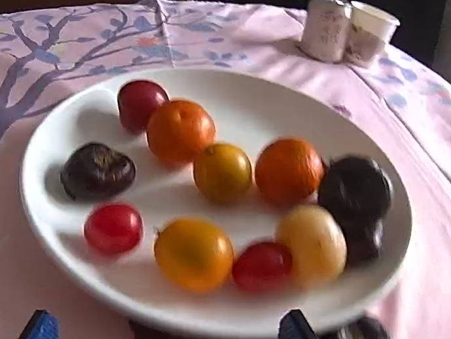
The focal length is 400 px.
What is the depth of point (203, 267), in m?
0.192
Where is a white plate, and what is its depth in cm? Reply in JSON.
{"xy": [251, 111], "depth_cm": 33.5}
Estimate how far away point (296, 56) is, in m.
0.501
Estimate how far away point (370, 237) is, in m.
0.212
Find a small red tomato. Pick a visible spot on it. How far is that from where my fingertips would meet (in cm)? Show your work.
Where the fingertips would meet: at (166, 321), depth ≈ 13.1 cm
Small red tomato: at (262, 269), depth ≈ 19.7 cm
Ahead = object depth − fingertip depth = 19.7 − 13.1 = 6.6 cm
Right of the fingertips ≈ 4.8 cm
Down from the fingertips ≈ -0.9 cm
Straight-line distance = √(ahead² + right² + down²) = √(6.6² + 4.8² + (-0.9)²) = 8.2 cm
